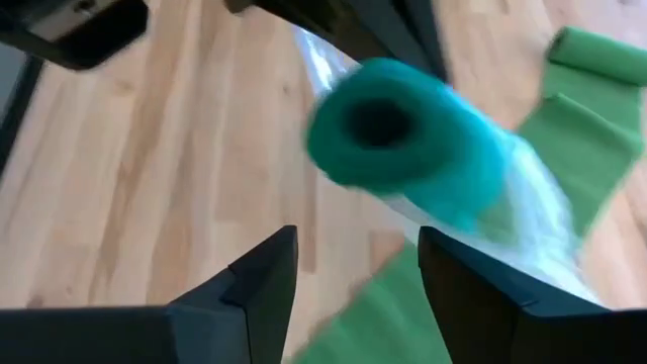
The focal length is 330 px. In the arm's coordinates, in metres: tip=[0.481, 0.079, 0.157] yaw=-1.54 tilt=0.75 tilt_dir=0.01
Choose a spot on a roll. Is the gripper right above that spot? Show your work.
Roll: at (404, 143)
Going straight down, the gripper lands at: (338, 285)
Gap right in the image ≈ 0.011 m
Gap up in the image ≈ 0.022 m
Image right, in the arm's axes = (cos(yaw), sin(yaw)) = (cos(-1.54), sin(-1.54)) = (0.031, -1.000)
Image up, in the arm's axes = (-sin(yaw), cos(yaw)) = (1.000, 0.031)
Move = gap right × image right + gap up × image up = 0.011 × (0.031, -1.000) + 0.022 × (1.000, 0.031) = (0.022, -0.010) m
Target = tip + move = (0.481, 0.079) + (0.022, -0.010) = (0.503, 0.069) m
Length of the move = √(0.022² + (-0.010)²) = 0.024 m
Lined up (within 0.02 m)? 0.024 ≥ 0.02, so no
